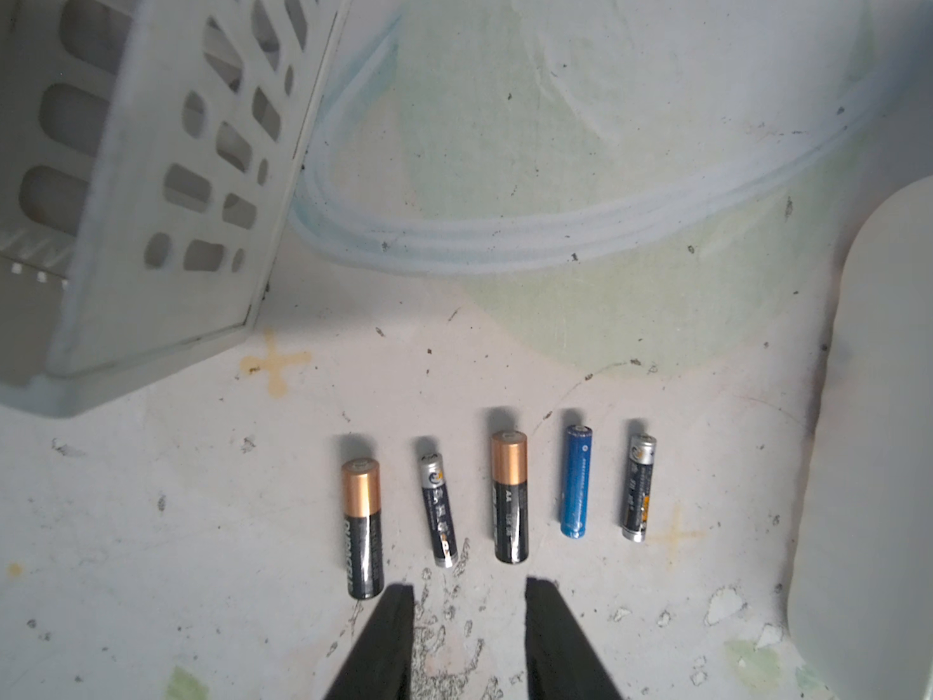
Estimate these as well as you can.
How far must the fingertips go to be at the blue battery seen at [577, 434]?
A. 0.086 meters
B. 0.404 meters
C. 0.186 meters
A
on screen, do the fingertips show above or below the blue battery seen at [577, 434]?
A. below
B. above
A
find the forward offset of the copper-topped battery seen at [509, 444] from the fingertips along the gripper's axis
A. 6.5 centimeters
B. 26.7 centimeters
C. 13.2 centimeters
A
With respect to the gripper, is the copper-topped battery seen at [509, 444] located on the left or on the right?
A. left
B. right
B
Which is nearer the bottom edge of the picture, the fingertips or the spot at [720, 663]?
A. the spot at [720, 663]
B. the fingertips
A
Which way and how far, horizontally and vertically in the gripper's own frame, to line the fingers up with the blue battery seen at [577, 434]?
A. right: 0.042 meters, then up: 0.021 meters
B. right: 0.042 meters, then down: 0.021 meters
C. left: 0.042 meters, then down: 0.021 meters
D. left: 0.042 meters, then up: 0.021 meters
B
